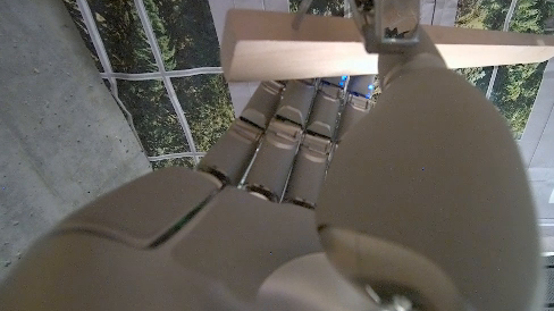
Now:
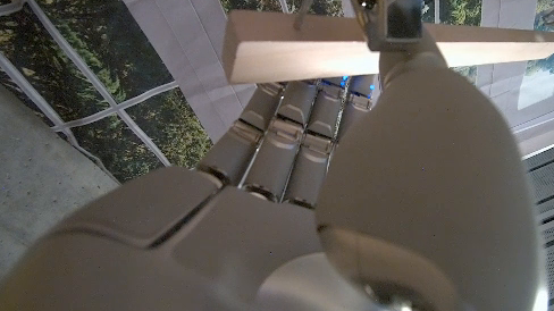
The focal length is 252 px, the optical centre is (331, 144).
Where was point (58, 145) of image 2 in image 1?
[99, 91]
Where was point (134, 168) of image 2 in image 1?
[159, 134]
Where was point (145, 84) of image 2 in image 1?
[196, 61]
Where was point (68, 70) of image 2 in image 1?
[134, 28]
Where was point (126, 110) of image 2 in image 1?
[171, 79]
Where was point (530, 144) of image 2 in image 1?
[553, 243]
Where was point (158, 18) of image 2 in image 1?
[229, 6]
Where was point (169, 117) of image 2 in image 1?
[207, 98]
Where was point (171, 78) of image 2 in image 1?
[220, 63]
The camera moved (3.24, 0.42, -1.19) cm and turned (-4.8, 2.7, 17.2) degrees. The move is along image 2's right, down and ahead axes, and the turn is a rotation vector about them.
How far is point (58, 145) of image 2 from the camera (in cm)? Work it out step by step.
Same point in image 1: (99, 91)
Lens distortion: small
Without the rotation = (99, 91) rotated by (4.8, -2.7, -17.2) degrees = (65, 143)
Parallax in x = 65 - 58 = 7 px, too small to triangulate
Estimated depth ≈ 58.5 cm
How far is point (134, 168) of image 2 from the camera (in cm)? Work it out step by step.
Same point in image 1: (159, 134)
Lens distortion: small
Without the rotation = (159, 134) rotated by (4.8, -2.7, -17.2) degrees = (143, 167)
Parallax in x = 143 - 134 = 9 px, too small to triangulate
Estimated depth ≈ 61.3 cm
